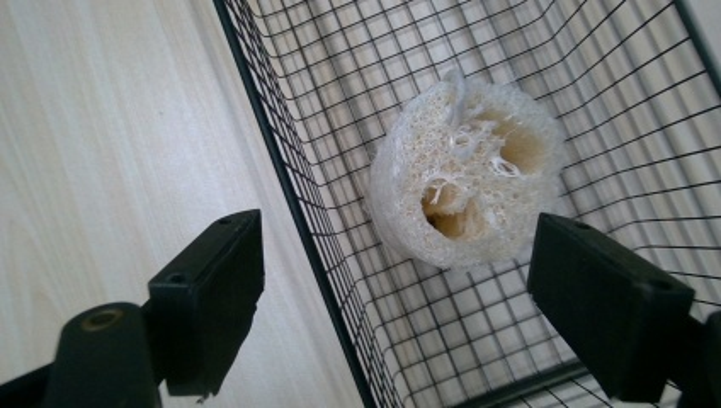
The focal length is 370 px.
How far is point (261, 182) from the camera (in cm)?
20.6
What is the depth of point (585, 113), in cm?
19.7
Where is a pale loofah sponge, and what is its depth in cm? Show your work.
Pixel: (470, 162)
Edge pixels: (434, 265), (498, 85)
Size in the image = sqrt((498 - 434)^2 + (265 - 85)^2) = 191 px
Physical size: about 6.0 cm
Distance from the camera = focal length * physical size / size in the image = 370 * 6.0 / 191 = 11.6 cm
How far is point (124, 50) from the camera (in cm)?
21.6
